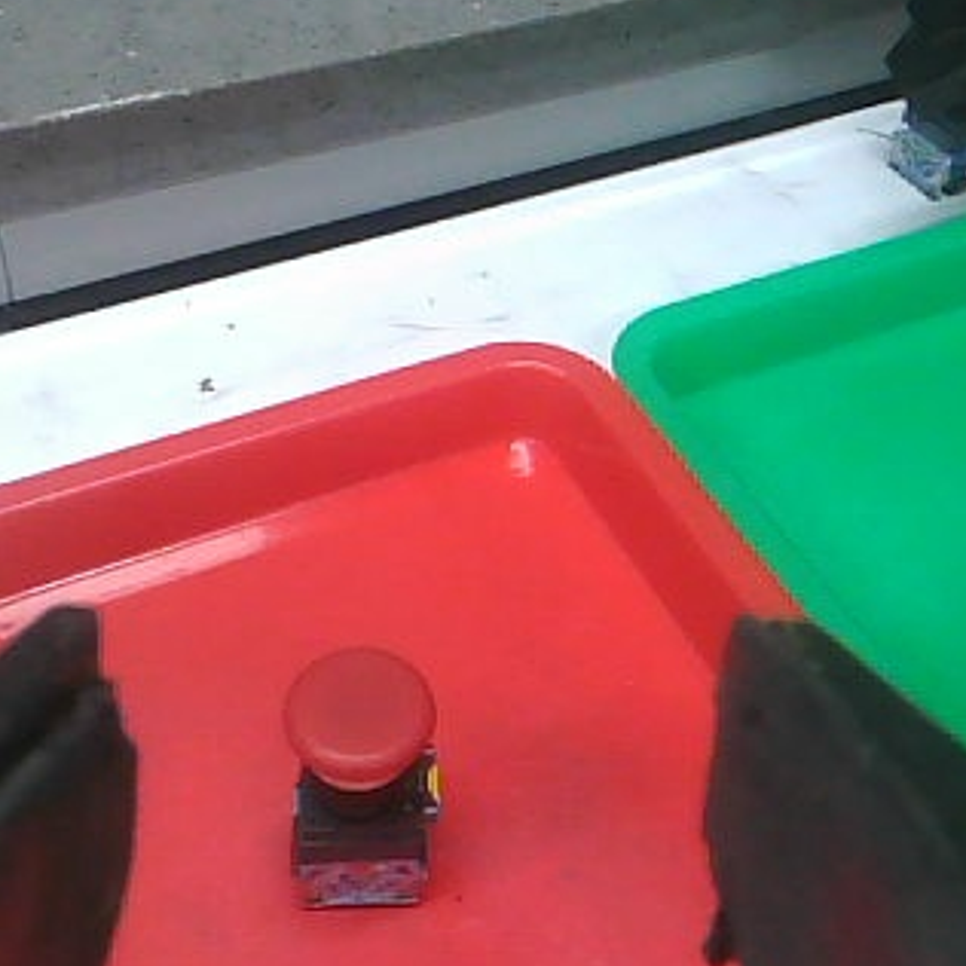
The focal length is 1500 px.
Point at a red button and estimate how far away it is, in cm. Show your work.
Pixel: (359, 713)
Endpoints: (308, 767), (408, 667)
Span in pixels = √((408 - 308)² + (767 - 667)²) = 141 px
True span ≈ 3.6 cm
Depth = focal length · true span / span in pixels = 1500 · 3.6 / 141 = 38.3 cm
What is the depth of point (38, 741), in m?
0.095
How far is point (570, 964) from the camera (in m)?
0.408
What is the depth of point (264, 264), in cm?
63.7
